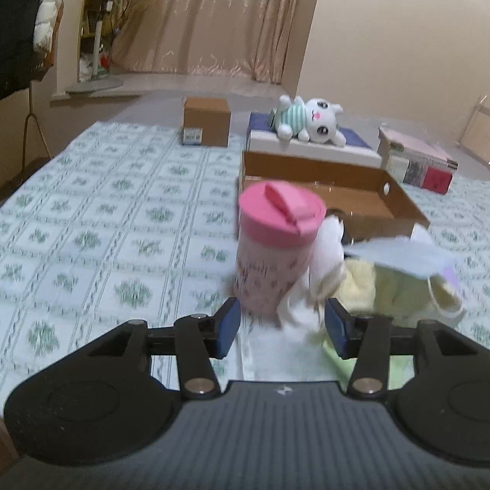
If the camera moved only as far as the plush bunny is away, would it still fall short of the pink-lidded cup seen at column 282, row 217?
No

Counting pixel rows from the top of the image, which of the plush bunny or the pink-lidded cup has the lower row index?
The plush bunny

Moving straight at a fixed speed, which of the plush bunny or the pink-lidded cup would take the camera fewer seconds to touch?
The pink-lidded cup

